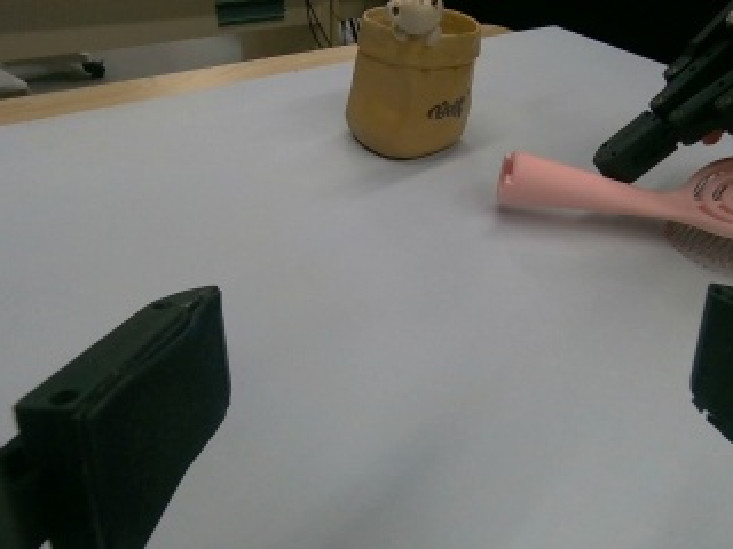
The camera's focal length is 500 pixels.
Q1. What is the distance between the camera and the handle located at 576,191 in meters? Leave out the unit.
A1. 0.270

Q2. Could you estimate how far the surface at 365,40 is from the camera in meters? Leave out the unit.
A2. 0.295

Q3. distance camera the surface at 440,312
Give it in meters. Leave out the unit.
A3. 0.221

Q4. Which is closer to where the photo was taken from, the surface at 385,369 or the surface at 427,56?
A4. surface at 385,369

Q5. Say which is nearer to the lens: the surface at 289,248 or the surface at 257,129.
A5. surface at 289,248

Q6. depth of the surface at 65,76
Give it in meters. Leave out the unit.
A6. 1.832

